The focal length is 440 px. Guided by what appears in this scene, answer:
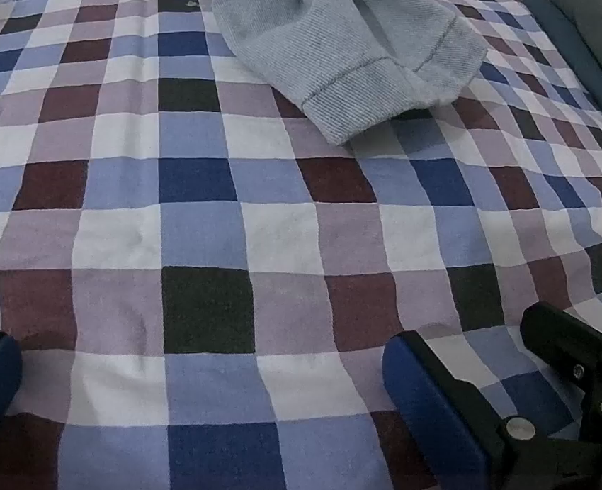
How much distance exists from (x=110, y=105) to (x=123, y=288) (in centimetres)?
8.8

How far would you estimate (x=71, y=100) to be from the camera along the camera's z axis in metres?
0.157

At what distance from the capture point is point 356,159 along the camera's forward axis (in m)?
0.166

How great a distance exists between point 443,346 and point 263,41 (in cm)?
13.7

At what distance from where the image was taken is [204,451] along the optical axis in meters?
0.090

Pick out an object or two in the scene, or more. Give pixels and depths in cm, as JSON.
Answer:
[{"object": "ribbed cuff", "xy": [364, 97], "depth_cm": 14.4}, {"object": "checked sheet", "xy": [194, 232], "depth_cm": 12.7}]

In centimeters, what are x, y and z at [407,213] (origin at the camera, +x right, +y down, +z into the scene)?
(4.0, -1.1, 15.8)

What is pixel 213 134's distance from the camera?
15.7 cm

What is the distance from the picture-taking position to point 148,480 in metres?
0.083

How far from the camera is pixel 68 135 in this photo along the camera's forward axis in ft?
0.470

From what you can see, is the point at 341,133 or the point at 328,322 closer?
the point at 328,322

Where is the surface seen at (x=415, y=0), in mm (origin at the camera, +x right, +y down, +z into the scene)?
(61, -113, 181)

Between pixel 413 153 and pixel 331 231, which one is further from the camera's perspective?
pixel 413 153

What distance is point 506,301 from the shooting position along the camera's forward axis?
0.491 ft

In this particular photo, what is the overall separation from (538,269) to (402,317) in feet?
0.260

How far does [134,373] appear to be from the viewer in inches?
3.85

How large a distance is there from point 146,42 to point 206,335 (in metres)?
0.159

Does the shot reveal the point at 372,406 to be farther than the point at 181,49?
No
